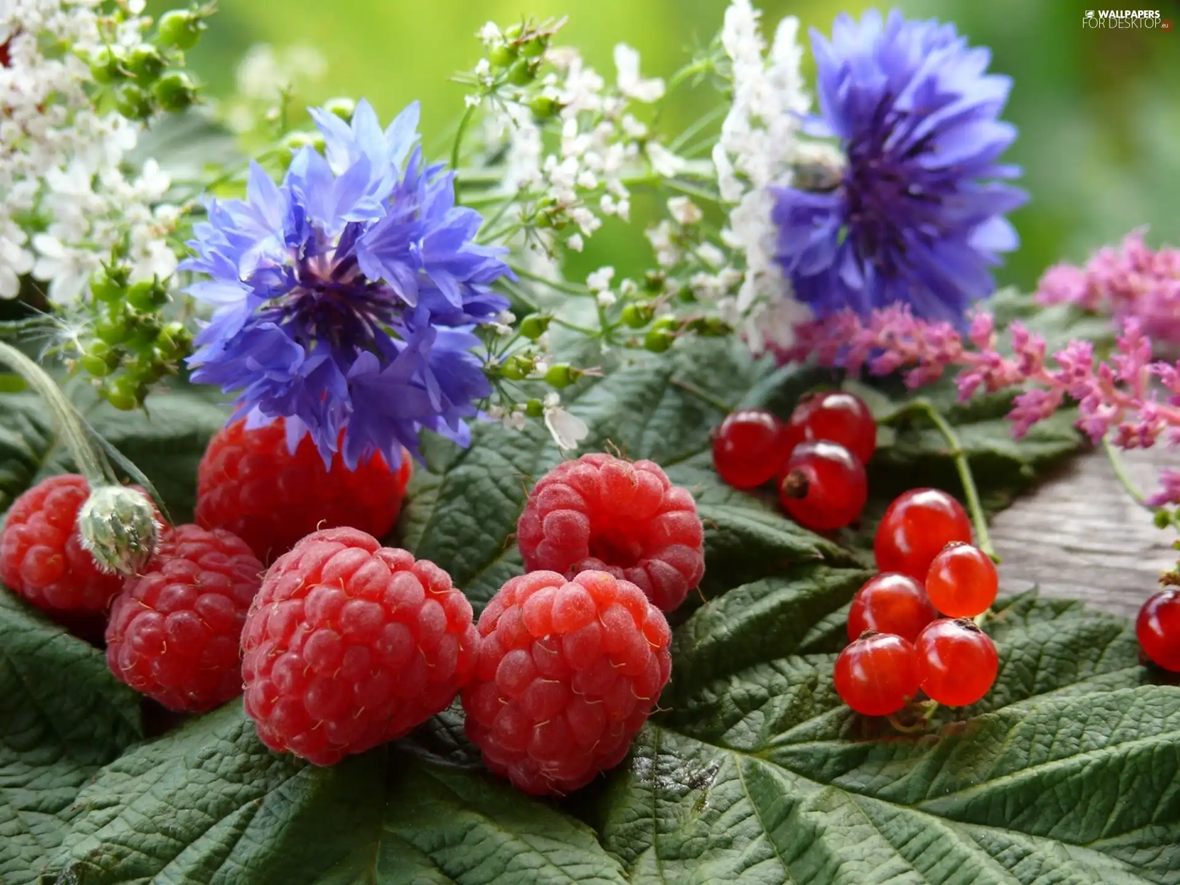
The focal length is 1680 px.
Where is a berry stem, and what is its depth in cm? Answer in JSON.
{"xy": [959, 469], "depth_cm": 17.8}
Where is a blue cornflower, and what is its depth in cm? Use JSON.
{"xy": [347, 293], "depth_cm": 15.0}
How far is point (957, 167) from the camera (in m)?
0.18
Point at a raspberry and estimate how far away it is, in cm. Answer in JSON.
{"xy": [353, 647], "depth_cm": 13.7}
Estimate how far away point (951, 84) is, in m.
0.18
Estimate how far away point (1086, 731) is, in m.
0.15
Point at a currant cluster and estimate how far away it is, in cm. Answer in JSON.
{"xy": [914, 611], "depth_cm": 15.4}
